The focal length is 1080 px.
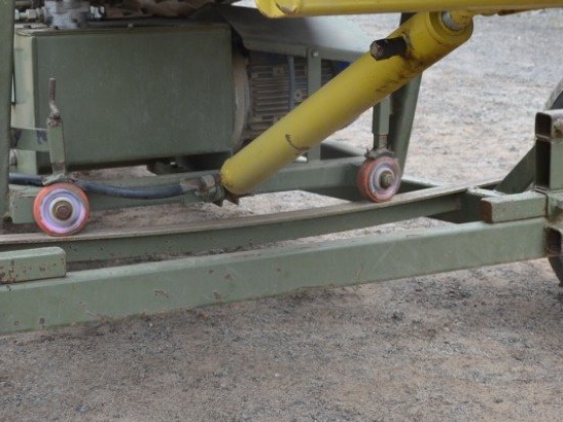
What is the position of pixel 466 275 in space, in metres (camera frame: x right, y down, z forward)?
(0.79, 0.27, 4.61)

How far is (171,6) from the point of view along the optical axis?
412cm

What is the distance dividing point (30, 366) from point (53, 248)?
787 mm

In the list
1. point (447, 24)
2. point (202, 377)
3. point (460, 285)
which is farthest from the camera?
point (460, 285)

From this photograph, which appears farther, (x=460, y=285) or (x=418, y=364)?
(x=460, y=285)

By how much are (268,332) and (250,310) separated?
252 mm

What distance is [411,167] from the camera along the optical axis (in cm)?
636

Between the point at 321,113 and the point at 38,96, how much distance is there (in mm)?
1127

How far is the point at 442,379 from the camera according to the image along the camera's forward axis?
11.6 ft

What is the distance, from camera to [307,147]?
338cm

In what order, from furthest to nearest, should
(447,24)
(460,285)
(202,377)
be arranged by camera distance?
(460,285), (202,377), (447,24)

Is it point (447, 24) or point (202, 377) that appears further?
point (202, 377)

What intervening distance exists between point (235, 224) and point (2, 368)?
2.97 ft

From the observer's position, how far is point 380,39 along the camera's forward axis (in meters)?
2.98

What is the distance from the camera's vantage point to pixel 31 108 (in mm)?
3792

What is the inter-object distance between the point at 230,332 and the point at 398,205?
77cm

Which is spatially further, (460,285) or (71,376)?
(460,285)

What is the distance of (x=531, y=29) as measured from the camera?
12315 millimetres

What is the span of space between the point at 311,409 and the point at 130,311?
678 mm

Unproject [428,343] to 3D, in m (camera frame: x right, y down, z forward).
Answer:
(0.52, 0.46, 3.85)

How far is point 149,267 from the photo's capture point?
308 centimetres

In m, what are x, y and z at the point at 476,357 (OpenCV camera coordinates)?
(0.66, 0.50, 3.73)

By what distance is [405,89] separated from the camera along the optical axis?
418cm
